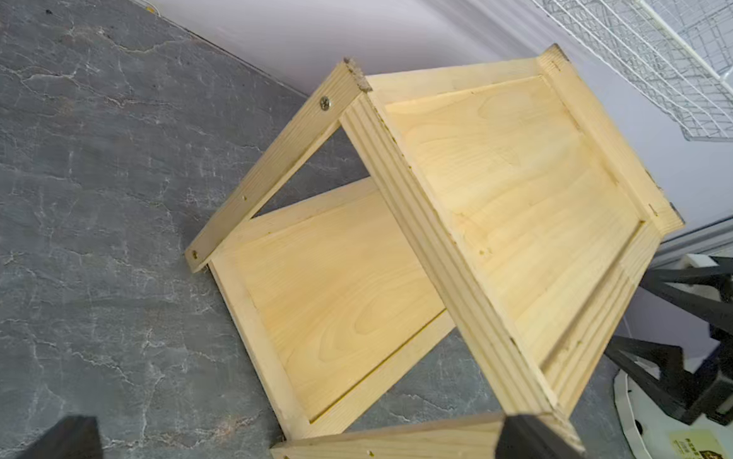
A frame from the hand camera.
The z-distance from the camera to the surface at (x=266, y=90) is 48cm.
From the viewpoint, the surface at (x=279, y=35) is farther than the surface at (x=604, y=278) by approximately 15cm.
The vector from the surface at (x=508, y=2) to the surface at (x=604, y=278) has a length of 31cm.
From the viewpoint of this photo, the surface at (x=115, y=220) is 31cm away.
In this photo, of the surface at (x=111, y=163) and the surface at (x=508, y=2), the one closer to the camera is the surface at (x=111, y=163).
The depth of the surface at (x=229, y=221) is 29cm.
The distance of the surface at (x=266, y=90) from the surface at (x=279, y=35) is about 6cm.
